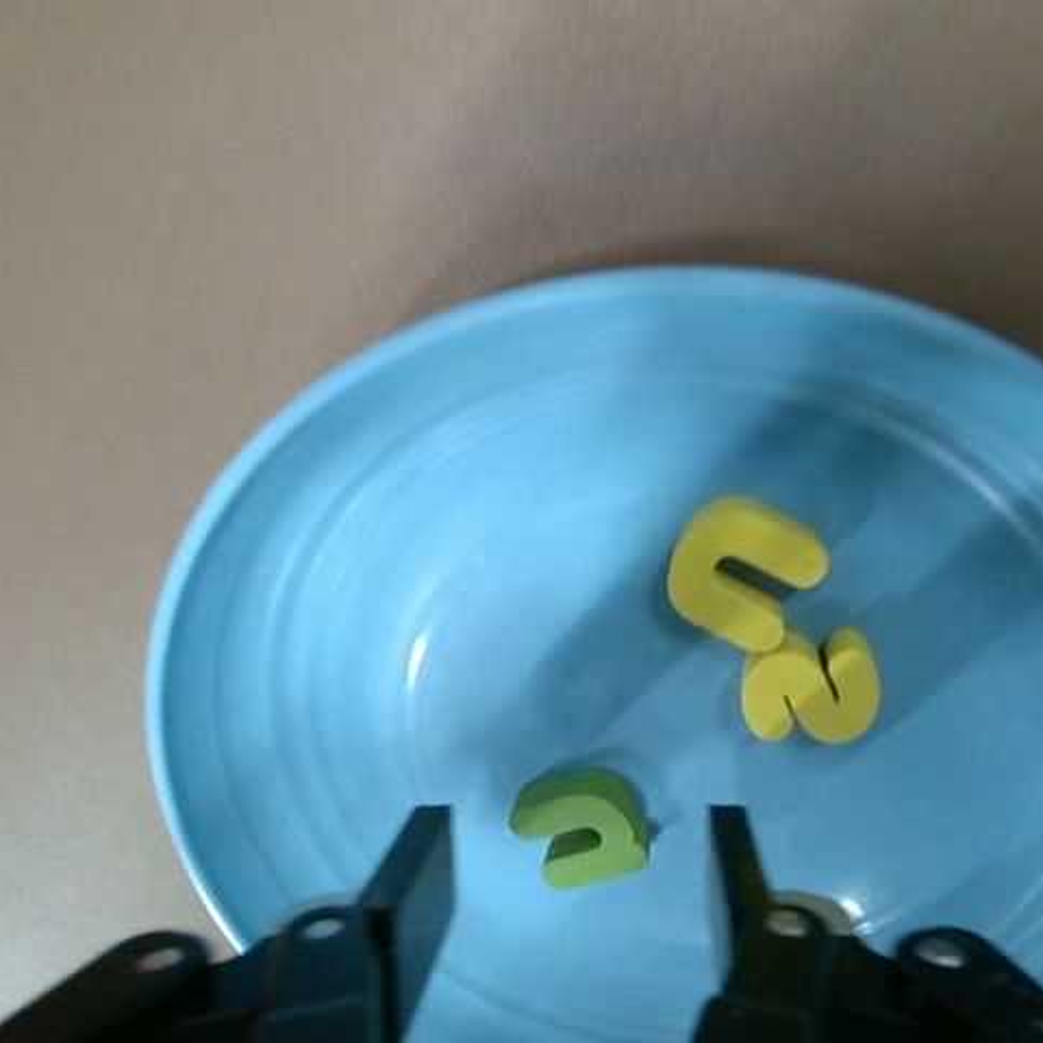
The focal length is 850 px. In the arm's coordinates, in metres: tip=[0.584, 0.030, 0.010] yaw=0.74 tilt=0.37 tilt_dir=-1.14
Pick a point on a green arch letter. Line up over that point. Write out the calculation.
Green arch letter: pixel (581, 826)
Where the gripper would land: (580, 837)
Gap right in the picture ≈ -0.001 m
Gap up in the picture ≈ -0.002 m
Picture right, in the arm's axes = (cos(yaw), sin(yaw)) = (cos(0.74), sin(0.74)) = (0.738, 0.674)
Picture up, in the arm's axes = (-sin(yaw), cos(yaw)) = (-0.674, 0.738)
Move = gap right × picture right + gap up × picture up = -0.001 × (0.738, 0.674) + (-0.002) × (-0.674, 0.738) = (0.001, -0.002) m
Goal = tip + move = (0.584, 0.030) + (0.001, -0.002) = (0.585, 0.028) m
Distance to move = √(0.001² + (-0.002)²) = 0.002 m
Lined up before the move (within 0.02 m)? 0.002 < 0.02, so yes
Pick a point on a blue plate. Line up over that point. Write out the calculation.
Blue plate: pixel (320, 587)
Where the gripper would land: (580, 837)
Gap right in the picture ≈ -0.046 m
Gap up in the picture ≈ 0.052 m
Picture right, in the arm's axes = (cos(yaw), sin(yaw)) = (cos(0.74), sin(0.74)) = (0.738, 0.674)
Picture up, in the arm's axes = (-sin(yaw), cos(yaw)) = (-0.674, 0.738)
Move = gap right × picture right + gap up × picture up = -0.046 × (0.738, 0.674) + 0.052 × (-0.674, 0.738) = (-0.069, 0.007) m
Goal = tip + move = (0.584, 0.030) + (-0.069, 0.007) = (0.515, 0.037) m
Distance to move = √((-0.069)² + 0.007²) = 0.069 m
Lined up before the move (within 0.02 m)? 0.069 ≥ 0.02, so no
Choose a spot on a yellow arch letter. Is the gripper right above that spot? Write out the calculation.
Yellow arch letter: pixel (705, 572)
Where the gripper would land: (580, 837)
Gap right in the picture ≈ 0.023 m
Gap up in the picture ≈ 0.060 m
Picture right, in the arm's axes = (cos(yaw), sin(yaw)) = (cos(0.74), sin(0.74)) = (0.738, 0.674)
Picture up, in the arm's axes = (-sin(yaw), cos(yaw)) = (-0.674, 0.738)
Move = gap right × picture right + gap up × picture up = 0.023 × (0.738, 0.674) + 0.060 × (-0.674, 0.738) = (-0.023, 0.060) m
Goal = tip + move = (0.584, 0.030) + (-0.023, 0.060) = (0.561, 0.090) m
Distance to move = √((-0.023)² + 0.060²) = 0.064 m
Lined up (within 0.02 m)? 0.064 ≥ 0.02, so no
